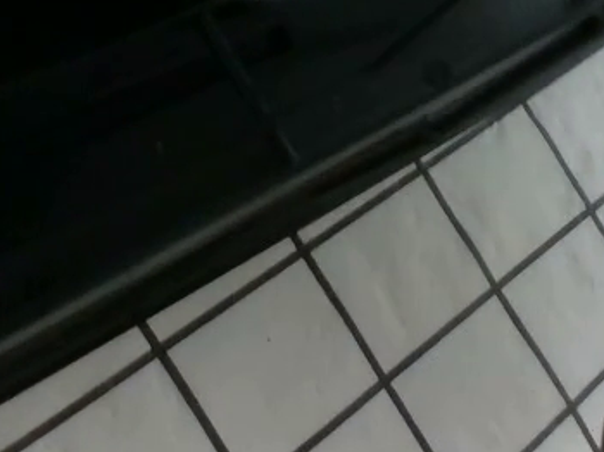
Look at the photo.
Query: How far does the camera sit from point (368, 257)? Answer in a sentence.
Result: The camera is separated from point (368, 257) by 288 mm.
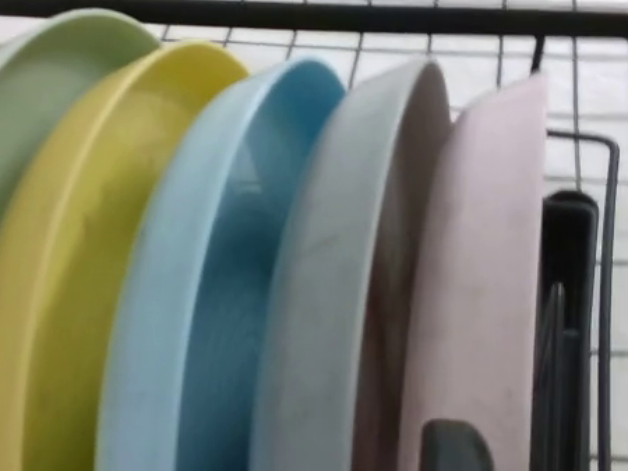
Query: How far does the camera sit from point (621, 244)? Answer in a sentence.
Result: The camera is separated from point (621, 244) by 420 mm.
